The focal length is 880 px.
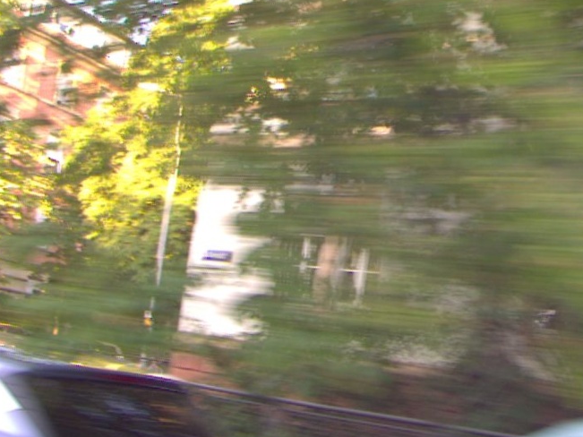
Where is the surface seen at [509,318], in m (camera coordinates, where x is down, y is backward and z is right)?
(0.34, -3.12, 0.78)

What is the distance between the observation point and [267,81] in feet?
11.2

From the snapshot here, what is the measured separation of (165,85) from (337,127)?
0.66 metres

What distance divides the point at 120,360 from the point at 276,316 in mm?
612

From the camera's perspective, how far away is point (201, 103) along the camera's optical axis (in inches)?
136

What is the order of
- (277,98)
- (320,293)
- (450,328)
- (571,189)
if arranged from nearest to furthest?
(571,189)
(450,328)
(320,293)
(277,98)

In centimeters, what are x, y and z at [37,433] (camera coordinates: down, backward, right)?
(87, -381, -105)

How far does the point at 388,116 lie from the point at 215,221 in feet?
3.98

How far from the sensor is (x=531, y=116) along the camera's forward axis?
3001 millimetres

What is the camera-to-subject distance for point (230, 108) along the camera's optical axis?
11.2 feet

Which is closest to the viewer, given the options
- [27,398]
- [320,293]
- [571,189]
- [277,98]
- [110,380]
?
[571,189]

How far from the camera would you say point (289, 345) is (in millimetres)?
3142

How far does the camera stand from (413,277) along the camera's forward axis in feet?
10.3

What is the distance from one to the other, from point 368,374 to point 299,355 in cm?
26

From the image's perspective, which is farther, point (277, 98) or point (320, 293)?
point (277, 98)

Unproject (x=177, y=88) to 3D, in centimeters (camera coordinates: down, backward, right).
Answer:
(-44, -340, -39)

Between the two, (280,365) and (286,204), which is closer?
(280,365)

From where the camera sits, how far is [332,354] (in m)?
3.04

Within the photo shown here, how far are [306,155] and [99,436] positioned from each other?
1445 millimetres

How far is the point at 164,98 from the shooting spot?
11.1 feet

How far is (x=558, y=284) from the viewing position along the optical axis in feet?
7.77

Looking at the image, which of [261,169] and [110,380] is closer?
[261,169]

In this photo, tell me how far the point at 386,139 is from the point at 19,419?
79.7 inches
